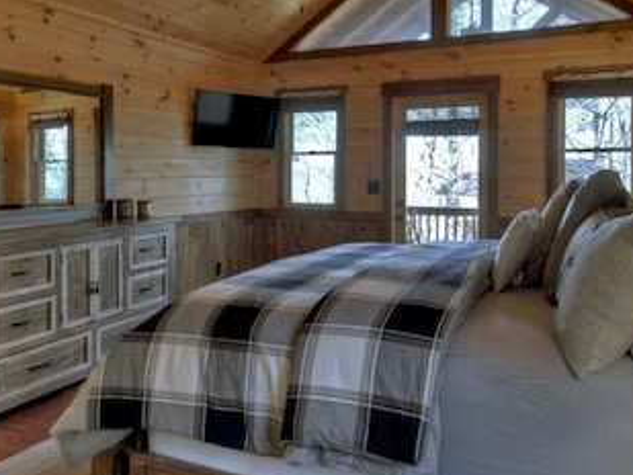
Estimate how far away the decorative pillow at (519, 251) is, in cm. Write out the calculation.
Endpoints: (529, 209), (496, 293)
Actual span ~ 35.5 cm
Span in the image = sqrt((529 - 496)**2 + (293 - 209)**2) = 90 px
Focal length ~ 590 px
Depth = focal length * actual span / span in the image = 590 * 35.5 / 90 = 232.7 cm
